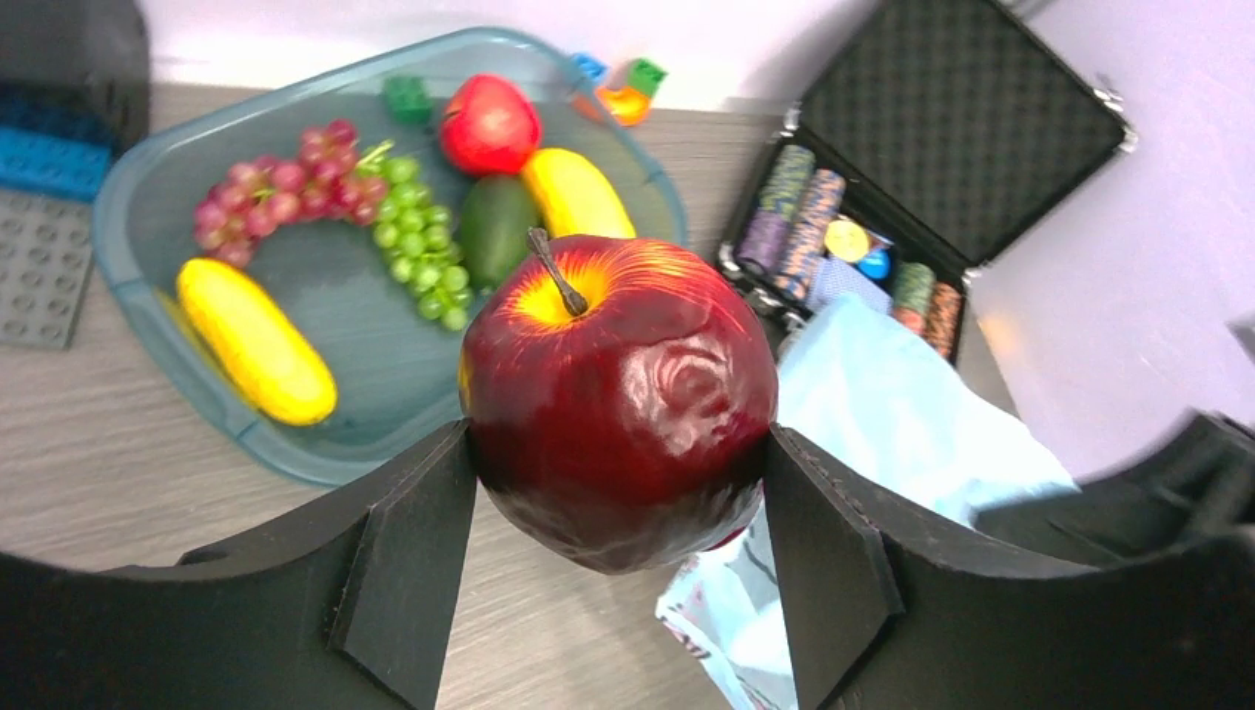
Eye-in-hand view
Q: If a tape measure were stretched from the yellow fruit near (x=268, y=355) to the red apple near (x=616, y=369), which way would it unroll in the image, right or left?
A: right
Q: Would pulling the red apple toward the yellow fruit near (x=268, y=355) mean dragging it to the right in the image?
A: no
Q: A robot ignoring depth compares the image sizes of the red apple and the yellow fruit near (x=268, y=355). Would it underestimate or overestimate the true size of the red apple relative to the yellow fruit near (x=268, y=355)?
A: overestimate
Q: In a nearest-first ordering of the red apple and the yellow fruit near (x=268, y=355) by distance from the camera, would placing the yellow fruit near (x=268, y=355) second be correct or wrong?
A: correct
